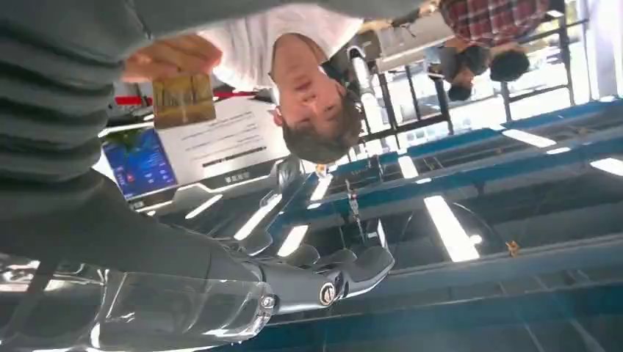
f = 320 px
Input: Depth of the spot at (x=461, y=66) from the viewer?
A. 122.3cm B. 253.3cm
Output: B
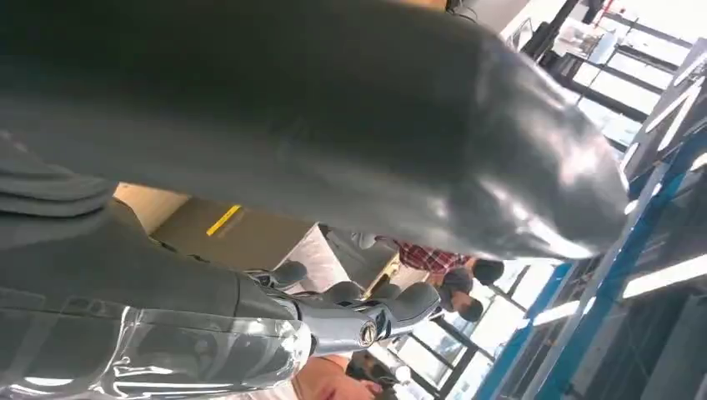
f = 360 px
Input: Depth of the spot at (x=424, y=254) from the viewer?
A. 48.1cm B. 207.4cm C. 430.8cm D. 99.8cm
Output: B
